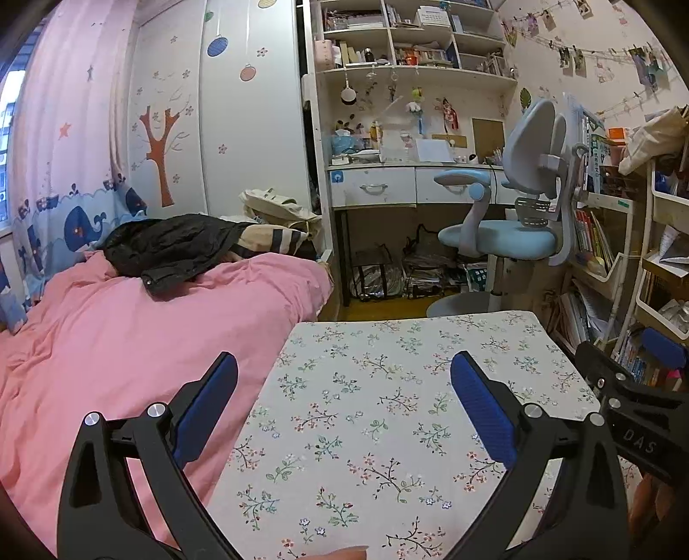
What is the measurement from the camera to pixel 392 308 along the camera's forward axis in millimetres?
1484

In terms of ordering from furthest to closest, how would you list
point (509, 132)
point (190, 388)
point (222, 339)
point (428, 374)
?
1. point (509, 132)
2. point (222, 339)
3. point (428, 374)
4. point (190, 388)

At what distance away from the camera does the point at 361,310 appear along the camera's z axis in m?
1.49

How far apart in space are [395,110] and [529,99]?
0.89m

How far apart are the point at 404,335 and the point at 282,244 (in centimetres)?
52.0

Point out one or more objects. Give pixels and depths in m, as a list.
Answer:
- black jacket [172,250]: 0.736 m
- pink bed [128,327]: 0.388 m
- table [400,387]: 0.348 m

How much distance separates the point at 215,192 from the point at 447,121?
1.50 m

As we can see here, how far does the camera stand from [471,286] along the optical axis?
56.68 inches

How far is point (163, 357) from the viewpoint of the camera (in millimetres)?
327

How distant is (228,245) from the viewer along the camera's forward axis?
747 millimetres

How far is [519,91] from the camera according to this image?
1.08m

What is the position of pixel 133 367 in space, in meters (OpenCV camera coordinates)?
(-0.312, 0.129, 0.288)

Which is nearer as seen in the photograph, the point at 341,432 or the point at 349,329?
the point at 341,432

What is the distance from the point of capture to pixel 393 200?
120.7 centimetres

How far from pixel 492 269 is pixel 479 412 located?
4.528ft

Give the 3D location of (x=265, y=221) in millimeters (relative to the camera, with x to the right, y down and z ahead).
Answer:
(-328, -248, 1070)

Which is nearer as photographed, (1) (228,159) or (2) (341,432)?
(2) (341,432)

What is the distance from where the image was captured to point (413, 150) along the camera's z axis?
4.982 feet
